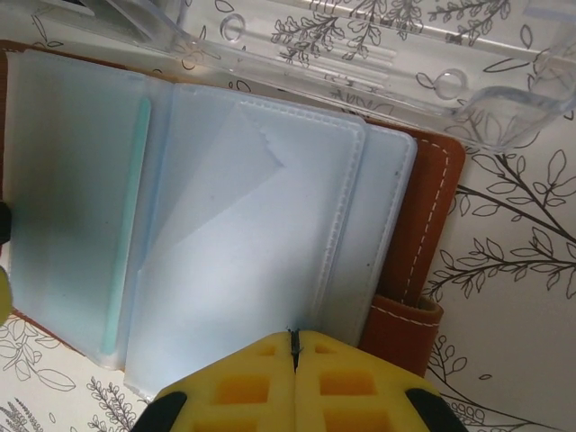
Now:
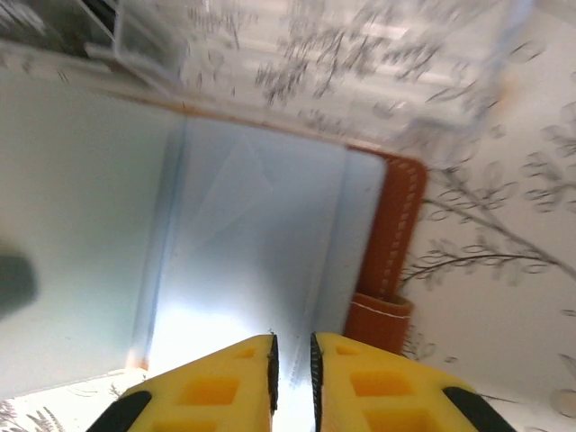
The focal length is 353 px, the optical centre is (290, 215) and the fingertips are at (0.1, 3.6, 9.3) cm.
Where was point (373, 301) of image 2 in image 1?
[395, 305]
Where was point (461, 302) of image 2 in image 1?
[504, 313]
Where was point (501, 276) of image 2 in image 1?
[556, 286]
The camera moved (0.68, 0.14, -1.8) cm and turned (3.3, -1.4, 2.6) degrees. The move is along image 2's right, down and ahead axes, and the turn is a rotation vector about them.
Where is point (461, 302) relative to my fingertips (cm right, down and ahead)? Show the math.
Match in image 1: (504, 313)
Lens distortion: small
Without the rotation = (504, 313) rotated by (-3.3, 1.4, -2.6) degrees = (525, 327)
Shift in x = 525 − 461 = 64 px
Pixels from centre = 525 − 290 = 235 px
Depth = (focal length × move right − pixels from centre × move ahead) ÷ shift = (353 × 0.68 − 235 × (-1.8)) ÷ 64 = (240.04 − (-423)) ÷ 64 = 663.04 ÷ 64 = 10.4 cm
Right of the camera = (x − centre x) × depth ÷ focal length = (461 − 290) × 10.4 ÷ 353 = 5.0 cm
Down from the camera = (y − centre y) × depth ÷ focal length = (302 − 215) × 10.4 ÷ 353 = 2.6 cm
From the fingertips = (right, down, depth) − fingertips = (5.0, 2.6, 10.4) − (0.1, 3.6, 9.3) = (4.9, -1.0, 1.1) cm
Is that point where the fingertips would close? maybe
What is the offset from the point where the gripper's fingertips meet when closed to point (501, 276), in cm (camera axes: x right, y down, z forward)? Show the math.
Match in image 1: (556, 286)
Lens distortion: small
Without the rotation = (556, 286) rotated by (-3.3, 1.4, -2.6) degrees = (577, 296)
Shift in x = 577 − 501 = 76 px
Pixels from centre = 577 − 290 = 287 px
Depth = (focal length × move right − pixels from centre × move ahead) ÷ shift = (353 × 0.68 − 287 × (-1.8)) ÷ 76 = (240.04 − (-516.6)) ÷ 76 = 756.64 ÷ 76 = 10.0 cm
Right of the camera = (x − centre x) × depth ÷ focal length = (501 − 290) × 10.0 ÷ 353 = 6.0 cm
Down from the camera = (y − centre y) × depth ÷ focal length = (276 − 215) × 10.0 ÷ 353 = 1.7 cm
From the fingertips = (right, down, depth) − fingertips = (6.0, 1.7, 10.0) − (0.1, 3.6, 9.3) = (5.9, -1.9, 0.7) cm
Is that point where the fingertips would close? no
